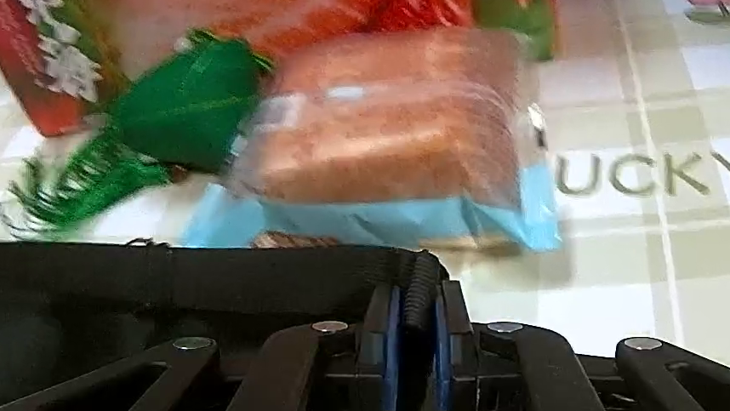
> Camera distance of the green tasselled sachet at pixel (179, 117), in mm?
About 253mm.
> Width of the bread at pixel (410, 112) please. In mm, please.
About 96mm.
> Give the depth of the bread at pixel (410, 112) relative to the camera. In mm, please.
About 212mm.
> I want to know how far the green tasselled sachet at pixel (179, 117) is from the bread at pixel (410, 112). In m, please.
About 0.105m.
